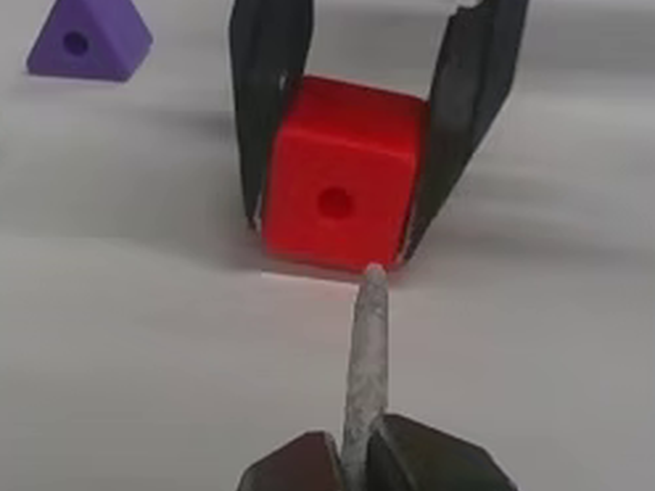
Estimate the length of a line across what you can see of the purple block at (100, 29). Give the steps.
True span ≈ 3.2 cm
Edge pixels: (52, 6), (147, 53)
Span in the image = √((147 − 52)² + (53 − 6)²) = 106 px
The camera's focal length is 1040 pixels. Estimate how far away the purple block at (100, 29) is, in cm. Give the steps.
Depth = focal length × true span / span in the image = 1040 × 3.2 / 106 = 31.4 cm
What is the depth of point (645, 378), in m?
0.202
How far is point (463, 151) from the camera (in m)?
0.210
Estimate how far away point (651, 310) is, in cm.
22.0
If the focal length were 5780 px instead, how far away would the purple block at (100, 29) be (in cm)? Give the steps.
Depth = focal length × true span / span in the image = 5780 × 3.2 / 106 = 174.5 cm
